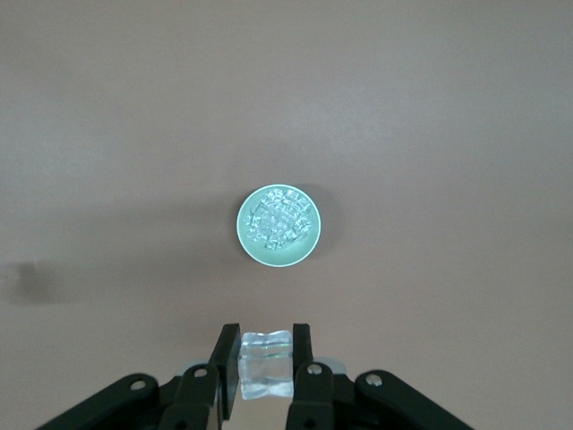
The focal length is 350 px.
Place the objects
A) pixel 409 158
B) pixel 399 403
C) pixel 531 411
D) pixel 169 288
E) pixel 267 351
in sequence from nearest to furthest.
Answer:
pixel 399 403, pixel 267 351, pixel 409 158, pixel 169 288, pixel 531 411

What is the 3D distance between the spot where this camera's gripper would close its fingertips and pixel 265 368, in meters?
0.03

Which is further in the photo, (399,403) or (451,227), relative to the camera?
(451,227)

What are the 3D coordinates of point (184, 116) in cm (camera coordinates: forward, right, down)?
(57.5, -17.2, -16.7)

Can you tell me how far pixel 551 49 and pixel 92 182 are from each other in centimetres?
79.1

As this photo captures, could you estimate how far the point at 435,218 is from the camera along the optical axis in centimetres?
60.2

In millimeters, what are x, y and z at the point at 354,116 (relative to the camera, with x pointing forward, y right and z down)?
(574, 109, -165)

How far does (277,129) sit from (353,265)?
27.1 cm

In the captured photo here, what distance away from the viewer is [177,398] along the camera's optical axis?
0.10 meters

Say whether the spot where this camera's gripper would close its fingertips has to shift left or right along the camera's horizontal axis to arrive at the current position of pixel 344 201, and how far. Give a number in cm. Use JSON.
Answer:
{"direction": "right", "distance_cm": 10.7}

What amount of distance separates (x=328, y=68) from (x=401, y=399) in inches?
21.55

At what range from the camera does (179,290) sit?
0.63 metres

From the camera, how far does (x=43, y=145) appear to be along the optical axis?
22.99 inches

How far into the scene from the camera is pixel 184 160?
0.59 m

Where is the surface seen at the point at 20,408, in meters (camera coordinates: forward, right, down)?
(0.670, -0.522, 0.373)

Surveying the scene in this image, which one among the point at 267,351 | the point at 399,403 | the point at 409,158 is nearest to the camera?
the point at 399,403

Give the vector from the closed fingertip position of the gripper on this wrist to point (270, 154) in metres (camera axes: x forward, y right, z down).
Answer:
(0.421, -0.019, -0.164)

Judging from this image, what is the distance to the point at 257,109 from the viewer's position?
22.54 inches

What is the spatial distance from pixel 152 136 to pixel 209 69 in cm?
14.6

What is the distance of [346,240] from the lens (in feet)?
2.00

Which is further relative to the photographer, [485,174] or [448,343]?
[448,343]

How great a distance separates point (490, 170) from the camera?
0.59m

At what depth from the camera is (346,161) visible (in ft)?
1.92

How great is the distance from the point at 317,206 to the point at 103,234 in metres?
0.38

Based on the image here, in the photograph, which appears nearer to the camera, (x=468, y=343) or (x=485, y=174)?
(x=485, y=174)

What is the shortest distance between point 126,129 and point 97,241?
0.20m

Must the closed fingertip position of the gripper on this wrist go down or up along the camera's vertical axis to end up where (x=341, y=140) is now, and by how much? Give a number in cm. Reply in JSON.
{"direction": "up", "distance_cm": 18.7}
